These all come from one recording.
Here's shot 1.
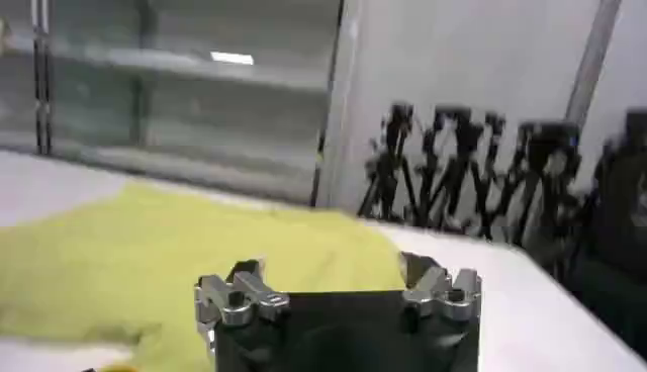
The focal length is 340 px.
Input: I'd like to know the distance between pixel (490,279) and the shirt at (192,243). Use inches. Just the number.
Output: 14.2
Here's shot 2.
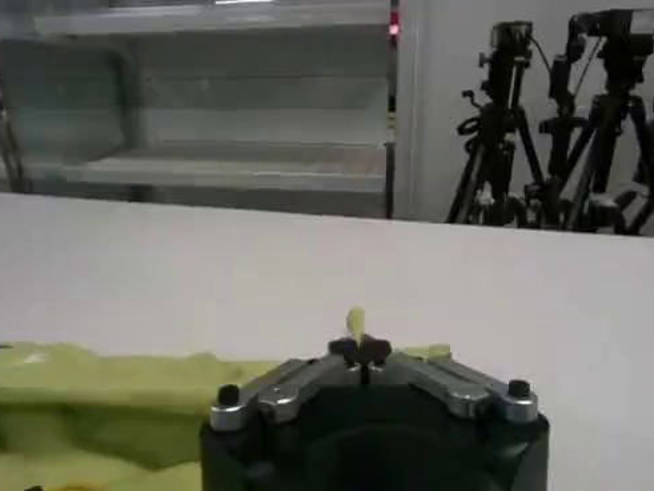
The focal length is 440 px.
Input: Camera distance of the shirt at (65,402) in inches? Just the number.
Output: 9.8
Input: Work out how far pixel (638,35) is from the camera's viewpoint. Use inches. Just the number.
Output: 36.5
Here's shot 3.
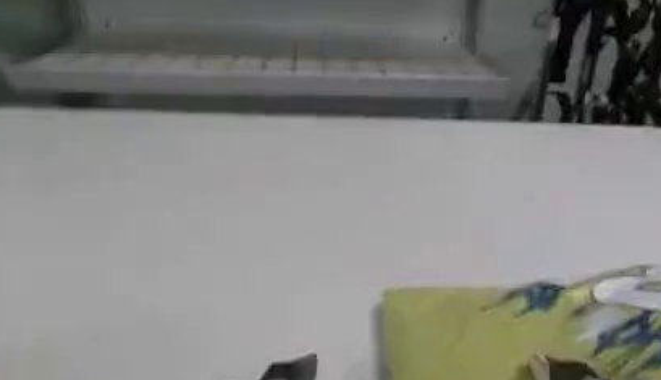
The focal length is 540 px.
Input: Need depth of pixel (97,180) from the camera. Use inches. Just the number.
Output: 17.2
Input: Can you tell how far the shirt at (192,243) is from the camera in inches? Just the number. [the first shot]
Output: 15.5
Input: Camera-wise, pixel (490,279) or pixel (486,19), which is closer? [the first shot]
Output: pixel (490,279)
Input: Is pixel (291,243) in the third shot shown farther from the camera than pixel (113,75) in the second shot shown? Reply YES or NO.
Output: NO.
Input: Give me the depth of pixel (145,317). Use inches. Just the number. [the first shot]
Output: 10.3
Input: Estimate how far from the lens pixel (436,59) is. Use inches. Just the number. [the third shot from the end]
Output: 41.1
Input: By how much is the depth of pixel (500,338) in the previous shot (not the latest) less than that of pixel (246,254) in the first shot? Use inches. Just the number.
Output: 2.6
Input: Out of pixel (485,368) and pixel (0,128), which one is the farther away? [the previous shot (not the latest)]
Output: pixel (0,128)
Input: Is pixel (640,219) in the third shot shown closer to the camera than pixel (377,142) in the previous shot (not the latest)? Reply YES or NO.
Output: YES.
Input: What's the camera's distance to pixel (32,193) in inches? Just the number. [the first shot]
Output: 18.5
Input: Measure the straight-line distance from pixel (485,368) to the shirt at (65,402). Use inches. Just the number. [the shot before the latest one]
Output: 10.0
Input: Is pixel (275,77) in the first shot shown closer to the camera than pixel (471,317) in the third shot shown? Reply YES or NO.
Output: NO.
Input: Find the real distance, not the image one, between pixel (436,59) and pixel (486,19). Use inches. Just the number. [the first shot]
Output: 7.3
